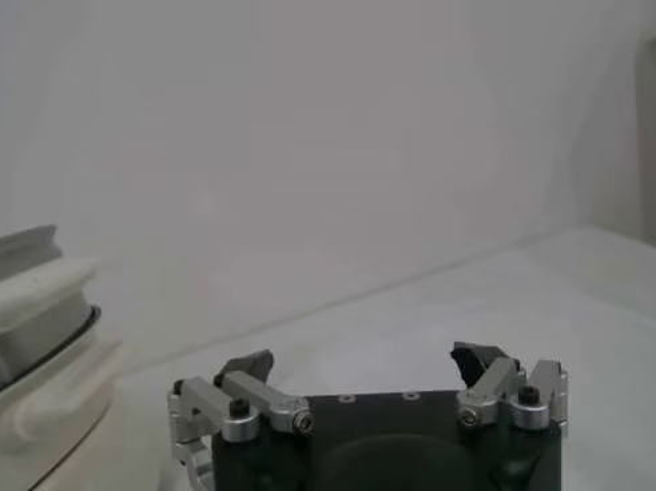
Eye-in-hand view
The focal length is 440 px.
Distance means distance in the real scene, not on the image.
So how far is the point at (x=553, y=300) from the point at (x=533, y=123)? Approx. 24.6cm.
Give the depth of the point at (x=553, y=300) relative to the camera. Approx. 42.2cm.
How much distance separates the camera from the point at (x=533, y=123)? Approx. 54.8cm.
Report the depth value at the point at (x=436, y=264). Approx. 60.0cm.
